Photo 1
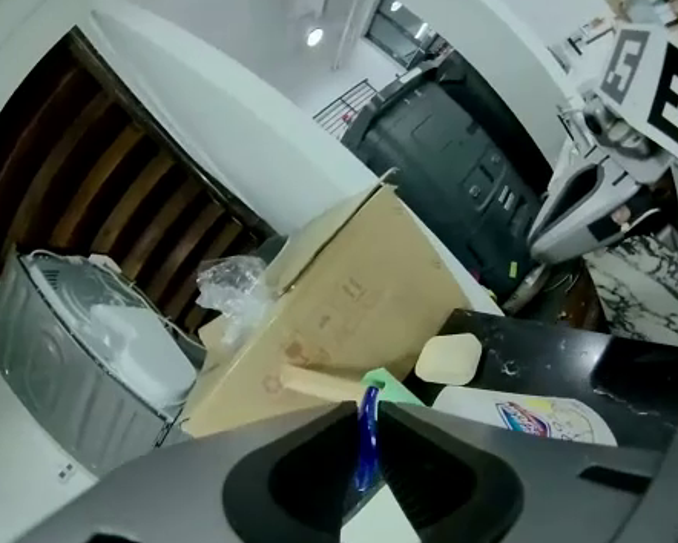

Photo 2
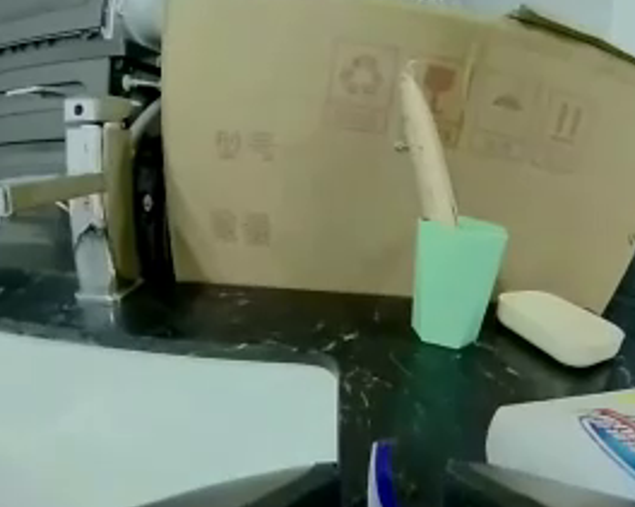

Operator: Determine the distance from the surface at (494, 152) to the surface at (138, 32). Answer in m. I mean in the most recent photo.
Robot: 0.654 metres
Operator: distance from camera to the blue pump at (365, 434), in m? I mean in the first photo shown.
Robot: 0.095 metres
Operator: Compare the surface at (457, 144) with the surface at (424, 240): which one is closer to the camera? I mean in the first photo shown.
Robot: the surface at (424, 240)
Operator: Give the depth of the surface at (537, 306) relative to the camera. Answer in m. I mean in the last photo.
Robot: 0.284 metres
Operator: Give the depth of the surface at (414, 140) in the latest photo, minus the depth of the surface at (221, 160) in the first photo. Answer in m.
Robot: -1.060 metres
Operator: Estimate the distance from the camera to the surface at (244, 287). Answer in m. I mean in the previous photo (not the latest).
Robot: 0.453 metres
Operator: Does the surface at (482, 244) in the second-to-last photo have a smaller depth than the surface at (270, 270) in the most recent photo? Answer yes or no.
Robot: no
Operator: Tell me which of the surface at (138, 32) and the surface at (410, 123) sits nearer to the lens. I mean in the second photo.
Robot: the surface at (410, 123)
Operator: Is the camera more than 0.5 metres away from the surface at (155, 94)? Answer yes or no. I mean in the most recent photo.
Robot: yes
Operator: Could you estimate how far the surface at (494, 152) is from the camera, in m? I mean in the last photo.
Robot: 0.284 metres
